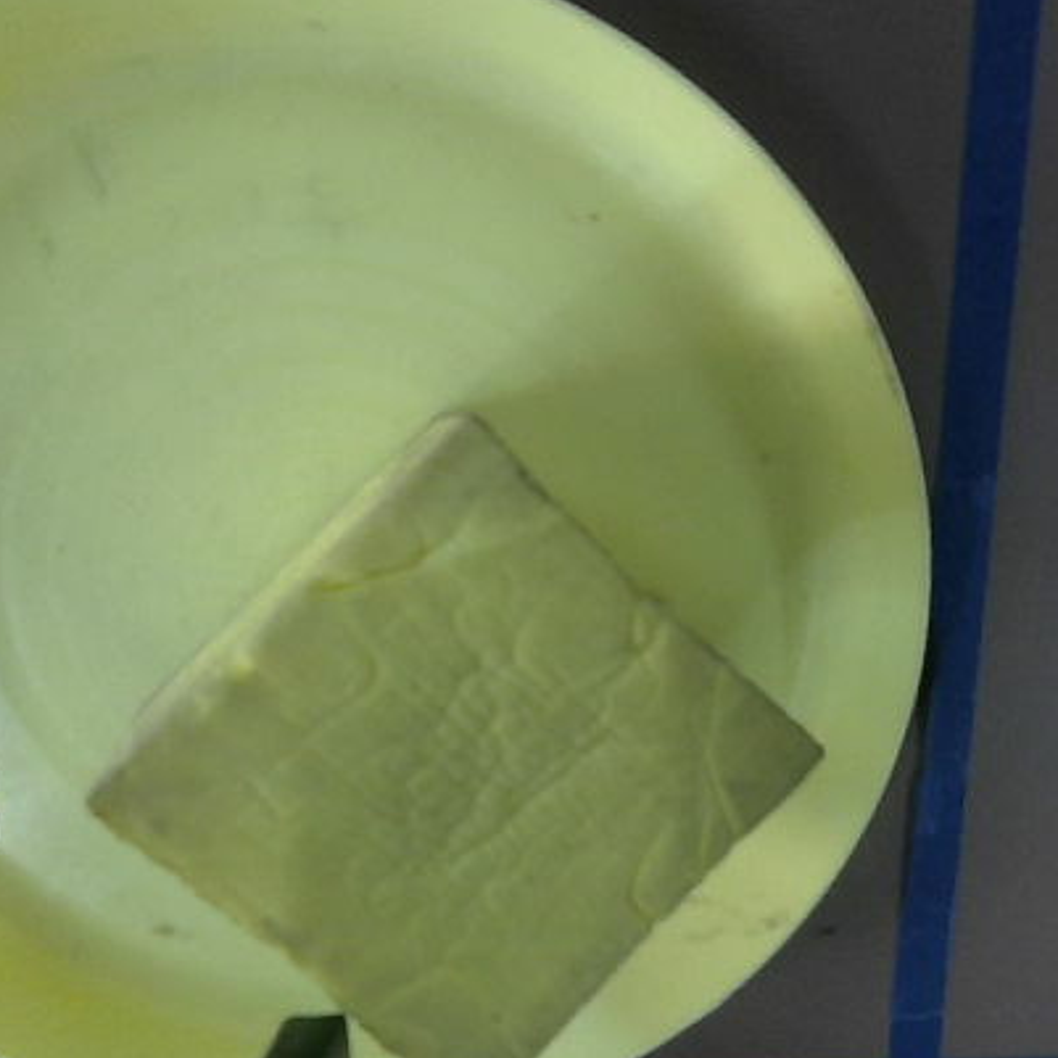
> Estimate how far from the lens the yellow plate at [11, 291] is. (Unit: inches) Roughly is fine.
About 7 inches.
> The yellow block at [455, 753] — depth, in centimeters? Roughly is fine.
About 15 centimeters from the camera.
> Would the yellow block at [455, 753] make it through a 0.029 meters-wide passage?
nope
